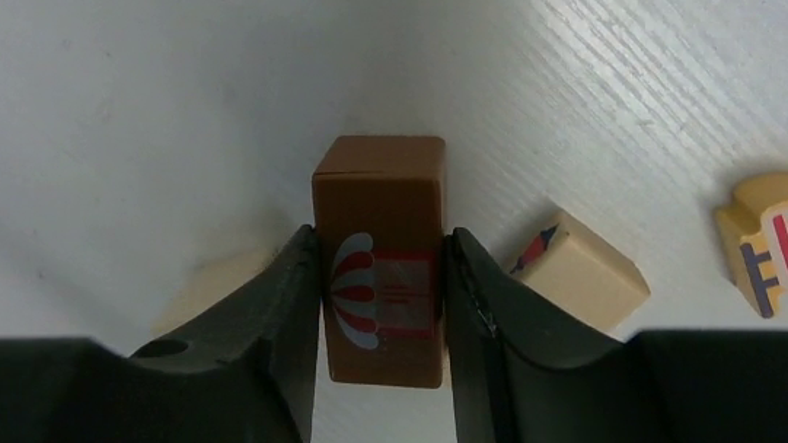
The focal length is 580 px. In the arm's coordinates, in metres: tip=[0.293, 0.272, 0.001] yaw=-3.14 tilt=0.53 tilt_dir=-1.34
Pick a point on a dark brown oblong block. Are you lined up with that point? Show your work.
Dark brown oblong block: pixel (377, 185)
Spot straight below the gripper: (382, 239)
Gap right in the picture ≈ 0.001 m
Gap up in the picture ≈ 0.022 m
Picture right, in the arm's axes = (cos(yaw), sin(yaw)) = (cos(-3.14), sin(-3.14)) = (-1.000, -0.002)
Picture up, in the arm's axes = (-sin(yaw), cos(yaw)) = (0.002, -1.000)
Move = gap right · picture right + gap up · picture up = 0.001 · (-1.000, -0.002) + 0.022 · (0.002, -1.000) = (-0.001, -0.022) m
New position = tip + move = (0.293, 0.272) + (-0.001, -0.022) = (0.292, 0.250) m
Length of the move = √((-0.001)² + (-0.022)²) = 0.022 m
Lined up (within 0.02 m)? 0.022 ≥ 0.02, so no
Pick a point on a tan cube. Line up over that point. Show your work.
Tan cube: pixel (568, 263)
Spot straight below the gripper: (382, 239)
Gap right in the picture ≈ 0.048 m
Gap up in the picture ≈ -0.005 m
Picture right, in the arm's axes = (cos(yaw), sin(yaw)) = (cos(-3.14), sin(-3.14)) = (-1.000, -0.002)
Picture up, in the arm's axes = (-sin(yaw), cos(yaw)) = (0.002, -1.000)
Move = gap right · picture right + gap up · picture up = 0.048 · (-1.000, -0.002) + (-0.005) · (0.002, -1.000) = (-0.048, 0.005) m
New position = tip + move = (0.293, 0.272) + (-0.048, 0.005) = (0.245, 0.277) m
Length of the move = √((-0.048)² + 0.005²) = 0.048 m
Lined up before the move (within 0.02 m)? 0.048 ≥ 0.02, so no
